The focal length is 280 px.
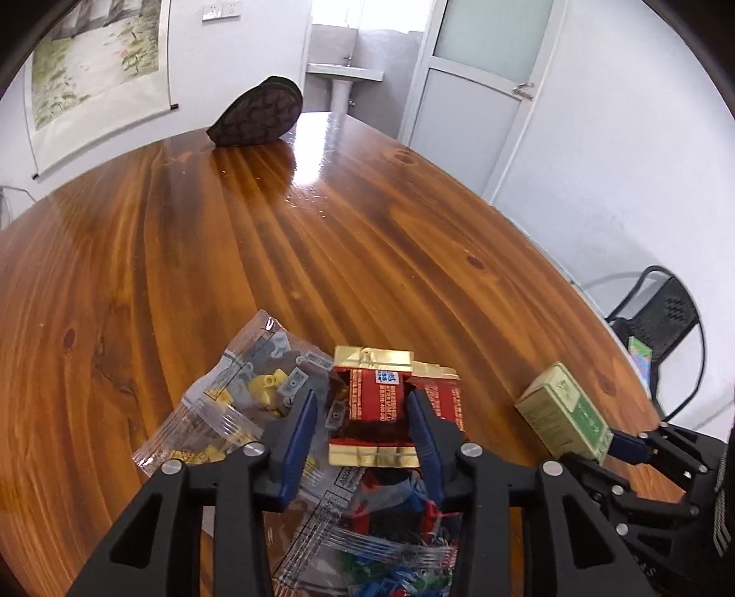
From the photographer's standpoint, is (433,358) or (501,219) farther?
(501,219)

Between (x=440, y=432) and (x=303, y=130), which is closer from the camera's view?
(x=440, y=432)

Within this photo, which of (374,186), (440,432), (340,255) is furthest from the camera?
(374,186)

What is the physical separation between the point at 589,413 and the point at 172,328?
0.266 m

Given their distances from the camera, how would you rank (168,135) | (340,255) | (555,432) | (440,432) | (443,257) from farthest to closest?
(168,135), (443,257), (340,255), (555,432), (440,432)

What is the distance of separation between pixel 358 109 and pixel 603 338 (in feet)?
8.135

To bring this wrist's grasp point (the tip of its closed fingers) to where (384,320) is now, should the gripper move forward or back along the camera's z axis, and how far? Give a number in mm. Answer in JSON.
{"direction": "forward", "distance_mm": 49}

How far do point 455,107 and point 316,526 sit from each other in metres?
1.849

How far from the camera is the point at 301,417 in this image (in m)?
0.092

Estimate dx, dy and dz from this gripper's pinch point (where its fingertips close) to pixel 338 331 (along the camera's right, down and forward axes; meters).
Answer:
(-0.013, -0.029, 0.039)

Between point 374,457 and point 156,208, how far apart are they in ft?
0.970

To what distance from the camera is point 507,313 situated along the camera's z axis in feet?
0.672

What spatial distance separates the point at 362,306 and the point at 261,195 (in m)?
0.162

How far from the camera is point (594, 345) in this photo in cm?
20.7

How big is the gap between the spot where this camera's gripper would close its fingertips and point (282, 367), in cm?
4.2

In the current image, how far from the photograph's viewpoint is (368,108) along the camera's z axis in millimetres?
1797

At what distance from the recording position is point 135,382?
0.124 meters

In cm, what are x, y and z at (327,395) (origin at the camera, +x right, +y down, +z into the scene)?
(-1.6, 3.6, 13.2)

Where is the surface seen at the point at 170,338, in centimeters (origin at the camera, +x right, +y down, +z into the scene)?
(-11.7, 1.0, 14.5)

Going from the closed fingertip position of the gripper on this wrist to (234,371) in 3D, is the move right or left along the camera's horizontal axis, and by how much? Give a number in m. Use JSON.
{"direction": "left", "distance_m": 0.067}

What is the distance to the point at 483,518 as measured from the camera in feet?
0.160

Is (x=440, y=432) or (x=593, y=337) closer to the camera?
(x=440, y=432)

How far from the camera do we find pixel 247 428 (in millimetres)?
117

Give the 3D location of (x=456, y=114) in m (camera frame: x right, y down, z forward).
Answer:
(0.556, -1.212, 1.254)

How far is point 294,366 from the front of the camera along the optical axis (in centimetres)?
13.9

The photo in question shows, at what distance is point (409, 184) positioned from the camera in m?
0.305

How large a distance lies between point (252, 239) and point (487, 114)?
1.592 metres
